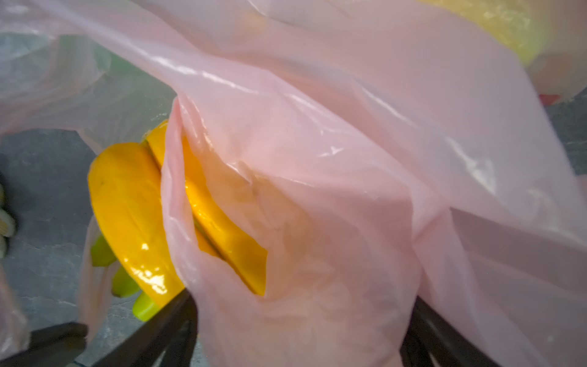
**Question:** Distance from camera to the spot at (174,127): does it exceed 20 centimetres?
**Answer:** no

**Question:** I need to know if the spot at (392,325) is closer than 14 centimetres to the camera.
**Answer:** yes

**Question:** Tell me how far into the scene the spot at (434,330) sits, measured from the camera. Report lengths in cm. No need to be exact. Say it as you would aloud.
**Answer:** six centimetres

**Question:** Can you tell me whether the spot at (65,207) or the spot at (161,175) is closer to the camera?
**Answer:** the spot at (161,175)

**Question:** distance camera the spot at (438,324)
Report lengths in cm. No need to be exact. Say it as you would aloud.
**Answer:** six centimetres

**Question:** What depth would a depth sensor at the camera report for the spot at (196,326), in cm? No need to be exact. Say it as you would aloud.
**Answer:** eight centimetres

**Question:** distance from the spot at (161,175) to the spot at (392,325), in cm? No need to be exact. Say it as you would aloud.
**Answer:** eleven centimetres

